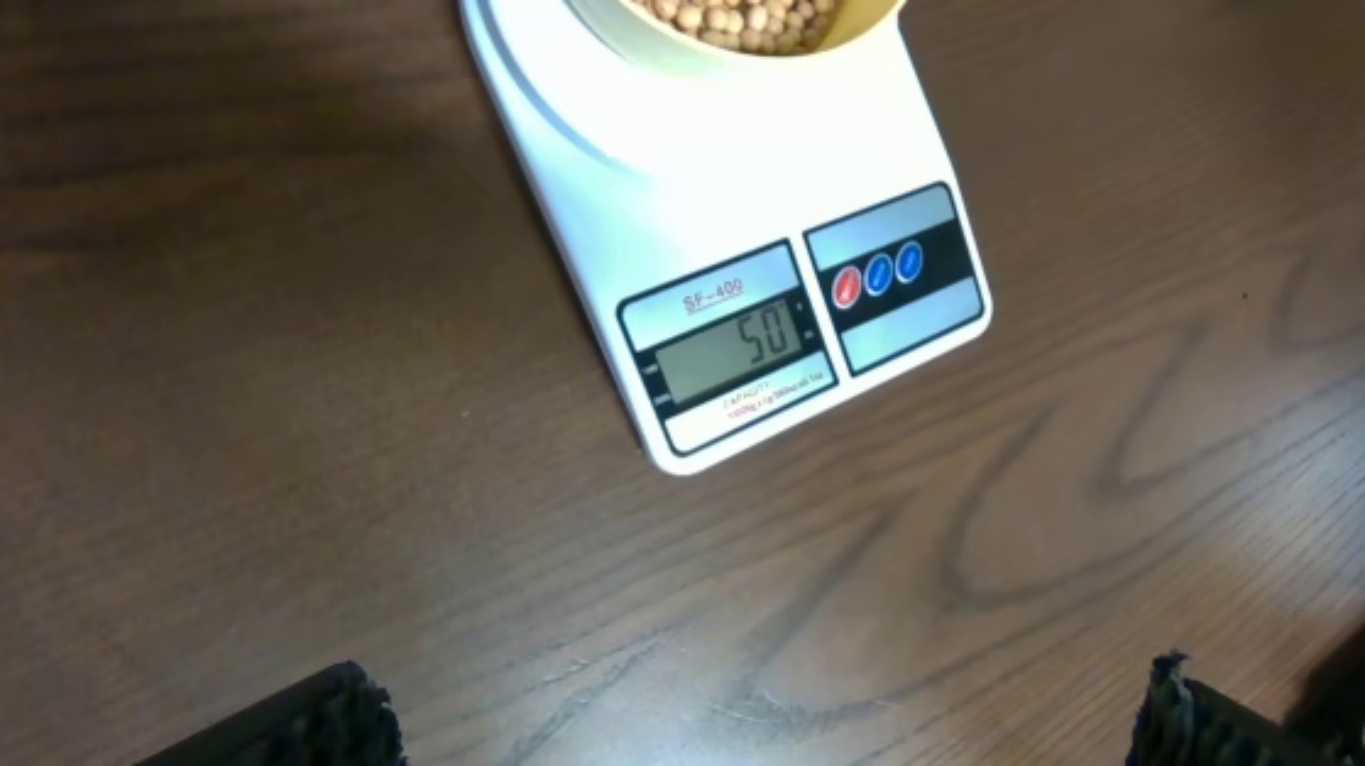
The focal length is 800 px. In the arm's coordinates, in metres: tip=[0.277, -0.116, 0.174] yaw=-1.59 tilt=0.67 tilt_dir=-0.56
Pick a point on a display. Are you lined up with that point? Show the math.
Display: pixel (749, 341)
Spot straight below the gripper: (559, 593)
Error right in the image ≈ 0.058 m
Error up in the image ≈ 0.086 m
Image right, in the arm's axes = (cos(yaw), sin(yaw)) = (cos(-1.59), sin(-1.59)) = (-0.019, -1.000)
Image up, in the arm's axes = (-sin(yaw), cos(yaw)) = (1.000, -0.019)
Move = error right × image right + error up × image up = 0.058 × (-0.019, -1.000) + 0.086 × (1.000, -0.019) = (0.085, -0.060) m
Goal = tip + move = (0.277, -0.116) + (0.085, -0.060) = (0.362, -0.176) m
Length of the move = √(0.085² + (-0.060)²) = 0.104 m
Lined up (within 0.02 m)? 0.104 ≥ 0.02, so no
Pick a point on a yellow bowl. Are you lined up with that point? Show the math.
Yellow bowl: pixel (647, 40)
Spot straight below the gripper: (559, 593)
Error right in the image ≈ 0.006 m
Error up in the image ≈ 0.151 m
Image right, in the arm's axes = (cos(yaw), sin(yaw)) = (cos(-1.59), sin(-1.59)) = (-0.019, -1.000)
Image up, in the arm's axes = (-sin(yaw), cos(yaw)) = (1.000, -0.019)
Move = error right × image right + error up × image up = 0.006 × (-0.019, -1.000) + 0.151 × (1.000, -0.019) = (0.151, -0.009) m
Goal = tip + move = (0.277, -0.116) + (0.151, -0.009) = (0.428, -0.125) m
Length of the move = √(0.151² + (-0.009)²) = 0.151 m
Lined up (within 0.02 m)? 0.151 ≥ 0.02, so no
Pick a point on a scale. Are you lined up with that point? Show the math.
Scale: pixel (749, 197)
Spot straight below the gripper: (559, 593)
Error right in the image ≈ 0.054 m
Error up in the image ≈ 0.135 m
Image right, in the arm's axes = (cos(yaw), sin(yaw)) = (cos(-1.59), sin(-1.59)) = (-0.019, -1.000)
Image up, in the arm's axes = (-sin(yaw), cos(yaw)) = (1.000, -0.019)
Move = error right × image right + error up × image up = 0.054 × (-0.019, -1.000) + 0.135 × (1.000, -0.019) = (0.134, -0.057) m
Goal = tip + move = (0.277, -0.116) + (0.134, -0.057) = (0.411, -0.173) m
Length of the move = √(0.134² + (-0.057)²) = 0.146 m
Lined up (within 0.02 m)? 0.146 ≥ 0.02, so no
